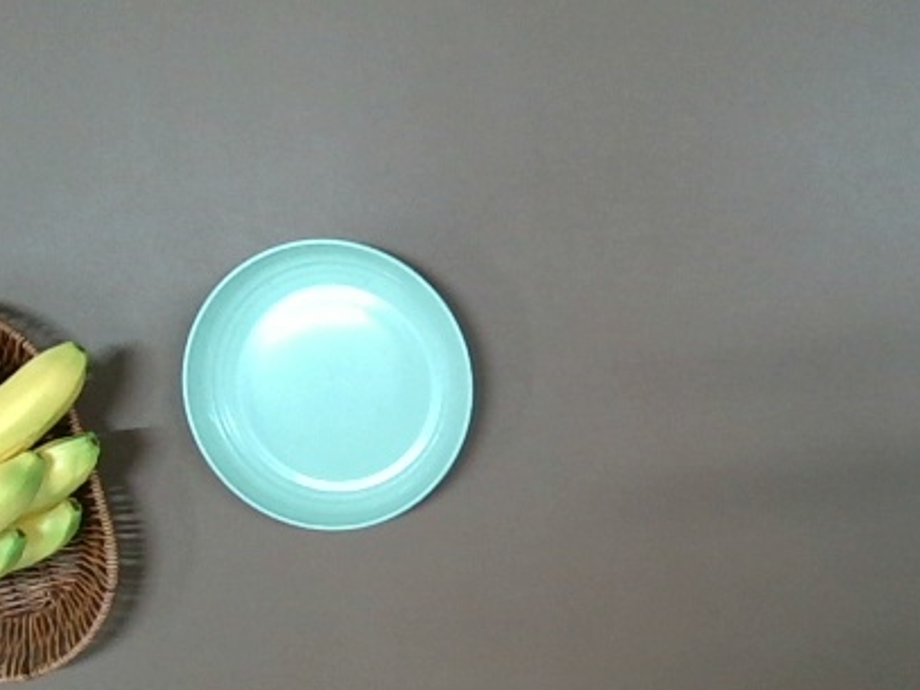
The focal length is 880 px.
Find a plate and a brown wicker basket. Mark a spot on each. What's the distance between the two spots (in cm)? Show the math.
Plate: pixel (326, 358), depth ~ 61.2 cm
Brown wicker basket: pixel (21, 627), depth ~ 64.9 cm
Gap across the image ~ 30.7 cm
Depth gap = 64.9 - 61.2 = 3.7 cm
Total distance = sqrt(gap across the image**2 + depth gap**2) = sqrt(30.7**2 + 3.7**2) = 30.9 cm
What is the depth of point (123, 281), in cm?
60.7
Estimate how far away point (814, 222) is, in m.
0.59
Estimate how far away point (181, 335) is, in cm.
61.5
